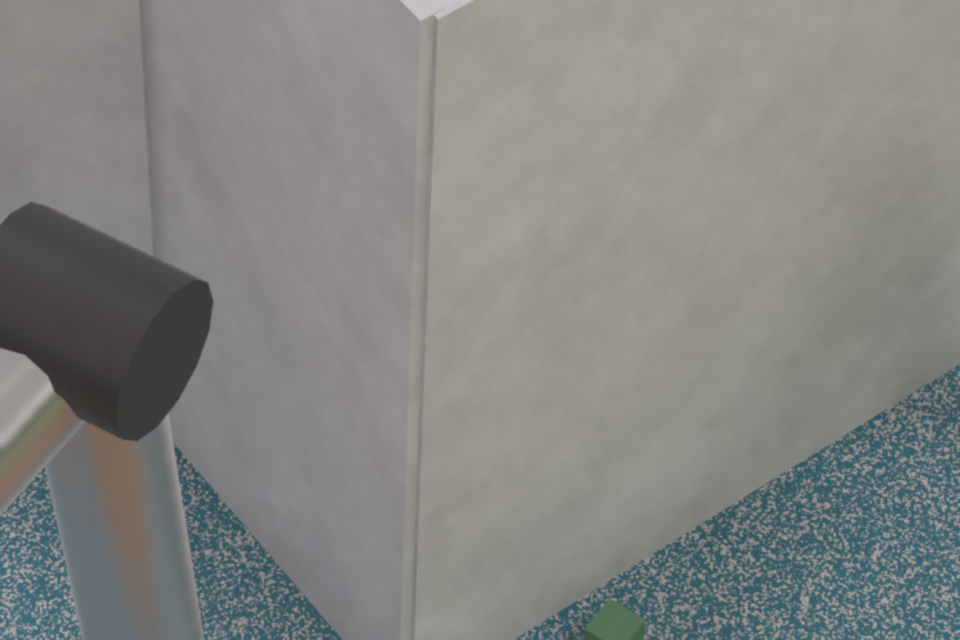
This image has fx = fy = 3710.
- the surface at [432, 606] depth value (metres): 2.13
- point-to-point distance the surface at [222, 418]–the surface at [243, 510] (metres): 0.07
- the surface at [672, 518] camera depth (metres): 2.25
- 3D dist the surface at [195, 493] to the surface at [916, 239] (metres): 0.47
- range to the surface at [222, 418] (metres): 2.21
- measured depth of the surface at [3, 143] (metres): 2.12
